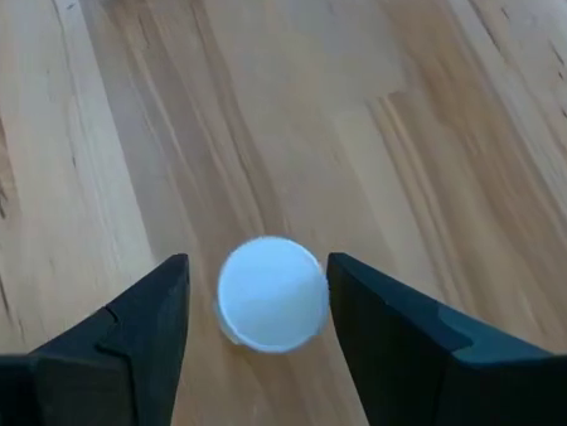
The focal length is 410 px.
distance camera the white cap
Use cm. 9.4 cm
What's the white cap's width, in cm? 2.6 cm
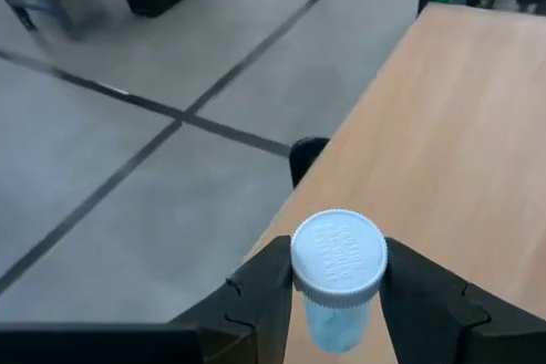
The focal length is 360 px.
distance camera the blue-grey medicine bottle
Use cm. 8.9 cm
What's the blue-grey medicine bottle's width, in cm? 2.2 cm
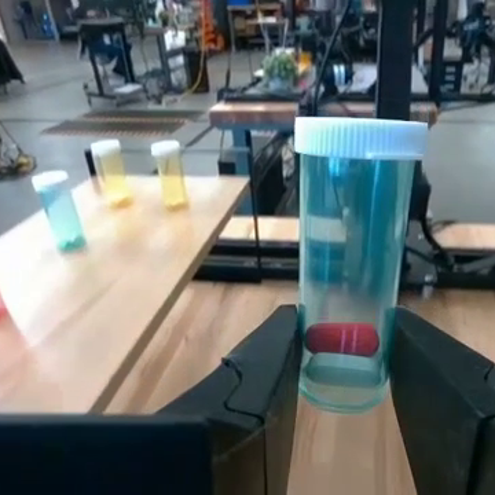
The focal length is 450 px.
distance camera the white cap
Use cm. 8.3 cm
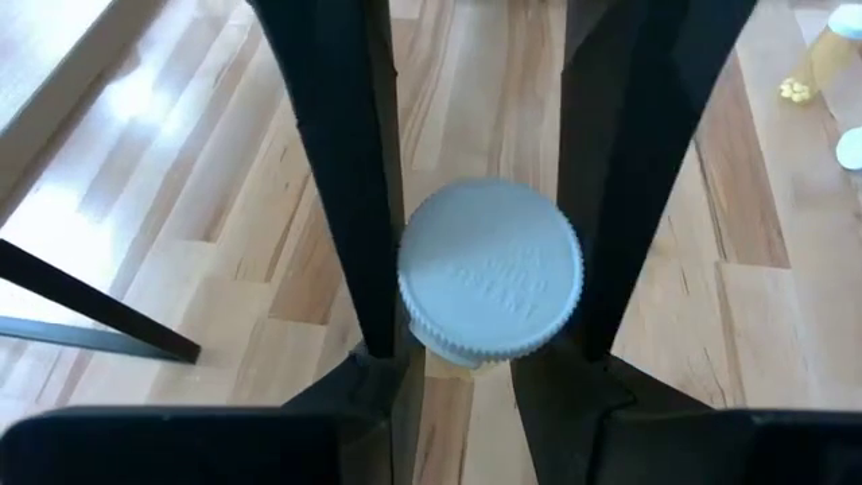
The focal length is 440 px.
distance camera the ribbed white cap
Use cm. 6.6 cm
